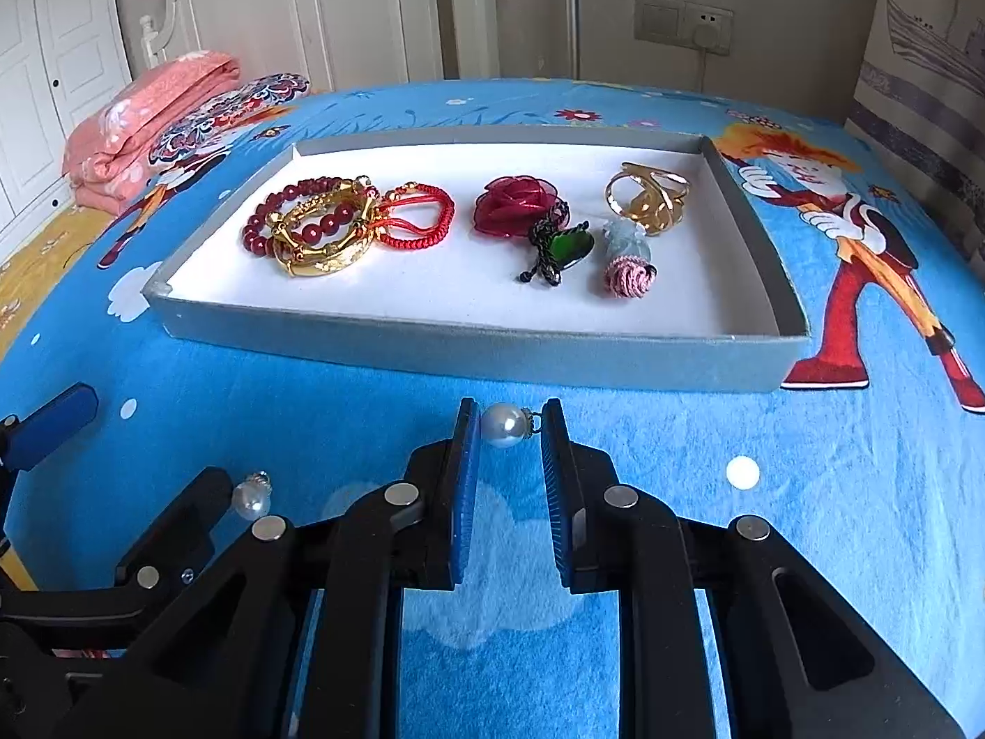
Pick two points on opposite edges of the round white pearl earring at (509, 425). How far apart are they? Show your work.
True size ≈ 1.3 cm
Edge pixels: (509, 404), (509, 447)
Size in the image = 447 - 404 = 43 px
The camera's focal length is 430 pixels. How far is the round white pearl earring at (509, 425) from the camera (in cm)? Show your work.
Distance from the camera = focal length · true size / size in the image = 430 · 1.3 / 43 = 13.0 cm
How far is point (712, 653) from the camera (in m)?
0.080
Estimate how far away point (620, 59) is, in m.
0.675
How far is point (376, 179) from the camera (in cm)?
26.1
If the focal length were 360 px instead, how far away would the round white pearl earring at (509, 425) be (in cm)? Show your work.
Distance from the camera = focal length · true size / size in the image = 360 · 1.3 / 43 = 10.9 cm
